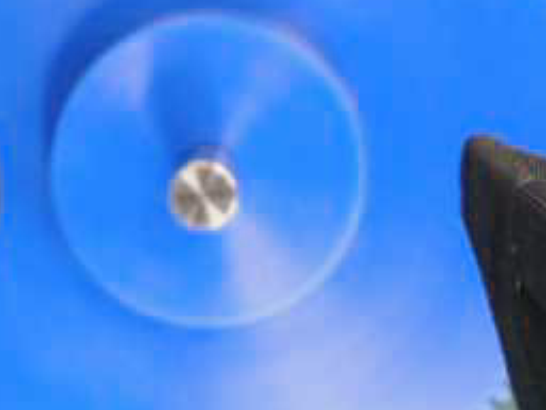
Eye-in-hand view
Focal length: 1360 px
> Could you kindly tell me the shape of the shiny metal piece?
Round
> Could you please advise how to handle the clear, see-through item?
Gently, avoiding scratches
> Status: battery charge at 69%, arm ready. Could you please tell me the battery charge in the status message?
69%
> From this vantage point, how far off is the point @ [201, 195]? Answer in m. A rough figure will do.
0.24
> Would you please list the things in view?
A clear round disc with a silvery metal centre on a blue surface, and a dark object at the right edge.
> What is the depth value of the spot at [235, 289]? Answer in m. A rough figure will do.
0.25
